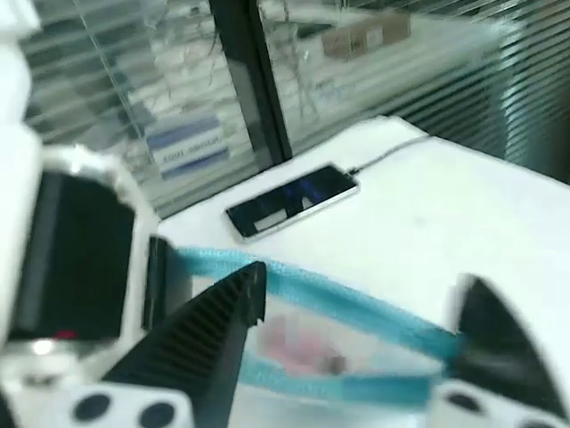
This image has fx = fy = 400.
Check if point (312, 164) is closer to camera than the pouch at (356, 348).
no
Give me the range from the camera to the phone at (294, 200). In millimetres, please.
approx. 509 mm
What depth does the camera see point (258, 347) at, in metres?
approx. 0.356 m
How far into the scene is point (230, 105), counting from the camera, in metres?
approx. 0.565 m
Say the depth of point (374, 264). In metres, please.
approx. 0.405 m
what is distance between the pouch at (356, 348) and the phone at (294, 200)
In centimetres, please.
approx. 22.2 cm
